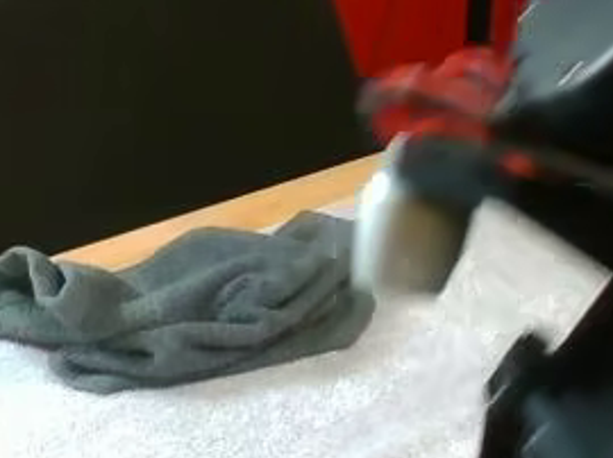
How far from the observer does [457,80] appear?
0.258 meters

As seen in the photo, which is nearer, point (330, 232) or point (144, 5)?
point (330, 232)

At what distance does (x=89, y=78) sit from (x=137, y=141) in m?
0.101

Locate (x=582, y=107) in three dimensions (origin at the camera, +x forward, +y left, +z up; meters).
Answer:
(0.235, -0.047, 0.021)

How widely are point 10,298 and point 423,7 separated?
997mm

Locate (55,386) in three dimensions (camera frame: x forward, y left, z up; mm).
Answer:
(776, 139, -88)

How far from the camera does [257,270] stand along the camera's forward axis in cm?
81.3

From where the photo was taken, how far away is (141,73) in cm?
142.9

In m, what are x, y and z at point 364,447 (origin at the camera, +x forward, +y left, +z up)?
(0.723, -0.030, -0.115)

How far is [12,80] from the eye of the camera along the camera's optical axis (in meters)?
1.324

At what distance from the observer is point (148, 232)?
3.068 feet

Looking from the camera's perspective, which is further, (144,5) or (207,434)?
(144,5)

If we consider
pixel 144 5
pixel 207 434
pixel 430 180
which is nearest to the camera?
pixel 430 180

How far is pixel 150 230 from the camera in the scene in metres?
0.938

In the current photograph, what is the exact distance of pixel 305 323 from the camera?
0.795m

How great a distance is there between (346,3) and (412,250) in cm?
137.0

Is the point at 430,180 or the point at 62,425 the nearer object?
the point at 430,180

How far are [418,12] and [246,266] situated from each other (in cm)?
95.4

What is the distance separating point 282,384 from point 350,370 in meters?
0.041

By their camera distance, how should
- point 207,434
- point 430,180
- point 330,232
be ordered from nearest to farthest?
point 430,180 < point 207,434 < point 330,232

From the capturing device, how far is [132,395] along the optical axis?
30.25 inches

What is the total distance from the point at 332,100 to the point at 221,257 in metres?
0.814

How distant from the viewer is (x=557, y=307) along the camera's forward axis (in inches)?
33.73
